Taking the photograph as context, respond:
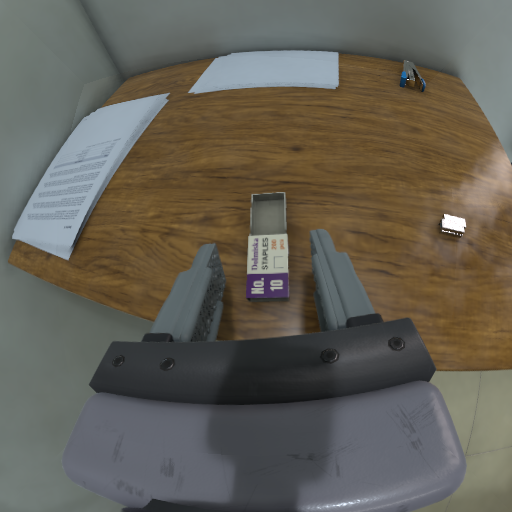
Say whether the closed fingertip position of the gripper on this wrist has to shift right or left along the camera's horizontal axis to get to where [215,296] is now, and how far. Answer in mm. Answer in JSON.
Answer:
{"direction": "left", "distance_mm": 28}

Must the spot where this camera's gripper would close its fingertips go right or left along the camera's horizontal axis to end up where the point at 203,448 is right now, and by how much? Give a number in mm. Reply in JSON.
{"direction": "left", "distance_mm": 16}

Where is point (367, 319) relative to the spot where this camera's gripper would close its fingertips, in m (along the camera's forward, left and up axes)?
(-0.079, -0.030, -0.020)

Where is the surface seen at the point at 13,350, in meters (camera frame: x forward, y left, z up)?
(0.305, 0.466, -0.182)

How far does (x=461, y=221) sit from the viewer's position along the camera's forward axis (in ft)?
0.601

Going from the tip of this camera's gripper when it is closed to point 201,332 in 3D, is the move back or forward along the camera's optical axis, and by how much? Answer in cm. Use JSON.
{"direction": "back", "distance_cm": 4.8}

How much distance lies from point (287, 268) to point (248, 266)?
3.0cm

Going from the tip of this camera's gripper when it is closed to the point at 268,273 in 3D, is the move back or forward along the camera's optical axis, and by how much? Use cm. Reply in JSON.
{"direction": "forward", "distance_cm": 3.5}

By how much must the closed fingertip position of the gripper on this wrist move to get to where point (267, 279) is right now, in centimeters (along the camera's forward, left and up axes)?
(3.3, -0.3, -1.7)

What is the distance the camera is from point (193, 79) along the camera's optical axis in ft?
1.230

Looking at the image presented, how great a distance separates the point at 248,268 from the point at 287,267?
0.029 m

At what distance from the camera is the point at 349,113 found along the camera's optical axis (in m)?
0.268

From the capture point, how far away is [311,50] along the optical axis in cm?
36.3

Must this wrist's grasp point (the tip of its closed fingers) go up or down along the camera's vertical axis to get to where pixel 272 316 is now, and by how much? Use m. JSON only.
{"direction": "down", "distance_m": 0.045}

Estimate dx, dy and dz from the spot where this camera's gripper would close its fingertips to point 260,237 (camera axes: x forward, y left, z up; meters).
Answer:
(0.048, 0.002, 0.015)

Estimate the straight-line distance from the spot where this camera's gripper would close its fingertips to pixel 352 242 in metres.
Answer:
0.088

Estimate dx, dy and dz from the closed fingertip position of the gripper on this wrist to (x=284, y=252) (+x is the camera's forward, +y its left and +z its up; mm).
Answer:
(39, -16, 3)

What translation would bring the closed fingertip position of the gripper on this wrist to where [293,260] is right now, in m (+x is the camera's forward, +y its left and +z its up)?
(0.049, -0.024, -0.003)

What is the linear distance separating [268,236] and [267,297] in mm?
49

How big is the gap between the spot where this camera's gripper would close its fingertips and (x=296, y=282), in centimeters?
5.3
